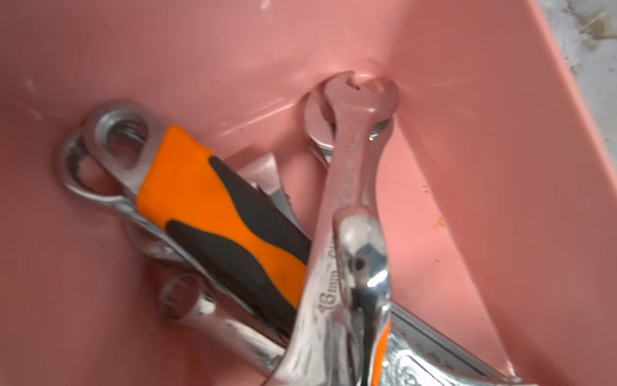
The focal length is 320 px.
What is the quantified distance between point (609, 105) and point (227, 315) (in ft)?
0.809

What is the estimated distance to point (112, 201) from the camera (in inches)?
4.28

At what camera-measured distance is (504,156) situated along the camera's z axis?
0.115m

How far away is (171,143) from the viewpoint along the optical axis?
0.107 m

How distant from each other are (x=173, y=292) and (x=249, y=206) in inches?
1.81

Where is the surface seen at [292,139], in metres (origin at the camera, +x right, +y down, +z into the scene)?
(-0.007, -0.023, 0.160)

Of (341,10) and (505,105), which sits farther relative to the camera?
(341,10)

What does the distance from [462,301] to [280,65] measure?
140mm

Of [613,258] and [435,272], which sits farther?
[435,272]

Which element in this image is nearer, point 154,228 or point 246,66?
point 154,228

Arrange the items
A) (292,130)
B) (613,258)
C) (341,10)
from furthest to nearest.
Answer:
(292,130)
(341,10)
(613,258)

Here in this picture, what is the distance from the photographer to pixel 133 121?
113 millimetres

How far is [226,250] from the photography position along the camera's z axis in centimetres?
9.6

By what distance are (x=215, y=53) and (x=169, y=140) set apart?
43mm

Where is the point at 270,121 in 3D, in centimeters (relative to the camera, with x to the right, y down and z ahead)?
(-1.7, -3.1, 16.1)

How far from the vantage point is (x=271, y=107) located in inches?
6.36

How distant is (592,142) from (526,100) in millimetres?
24

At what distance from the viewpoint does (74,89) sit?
11.9 centimetres

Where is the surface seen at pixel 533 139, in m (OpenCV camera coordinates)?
(0.076, -0.017, 0.102)

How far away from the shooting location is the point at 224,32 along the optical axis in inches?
4.99

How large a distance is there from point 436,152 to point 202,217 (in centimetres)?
10.9

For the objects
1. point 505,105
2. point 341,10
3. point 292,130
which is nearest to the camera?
point 505,105

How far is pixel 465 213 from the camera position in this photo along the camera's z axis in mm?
145
